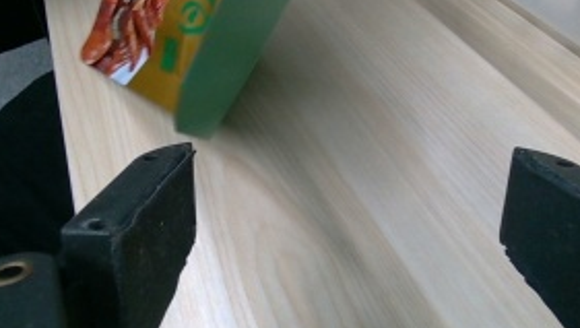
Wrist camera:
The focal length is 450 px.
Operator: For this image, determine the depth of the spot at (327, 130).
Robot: Roughly 19.1 cm
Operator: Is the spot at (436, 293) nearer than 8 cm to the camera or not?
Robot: No
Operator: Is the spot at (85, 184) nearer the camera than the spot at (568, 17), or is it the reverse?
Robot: The spot at (568, 17)
